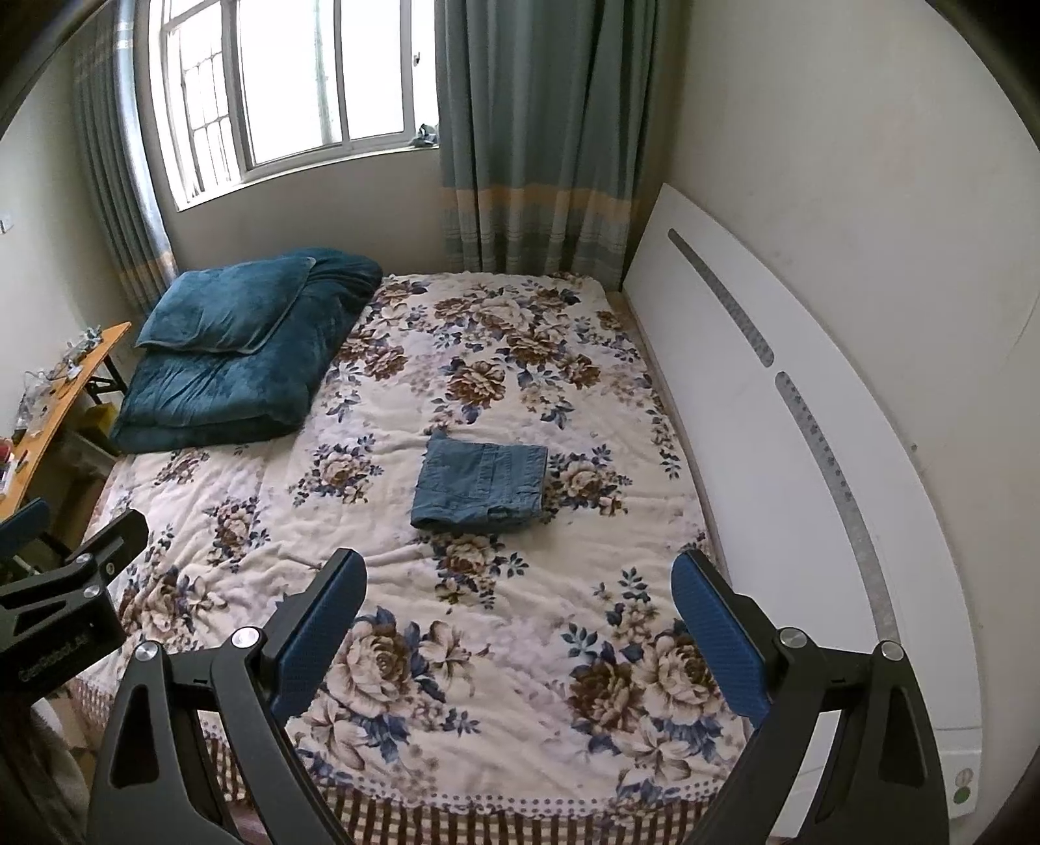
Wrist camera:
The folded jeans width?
My estimate is 26.6 centimetres.
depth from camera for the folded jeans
About 82.8 centimetres.
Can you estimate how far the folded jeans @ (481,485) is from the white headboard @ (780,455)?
I'd say 62.2 centimetres.
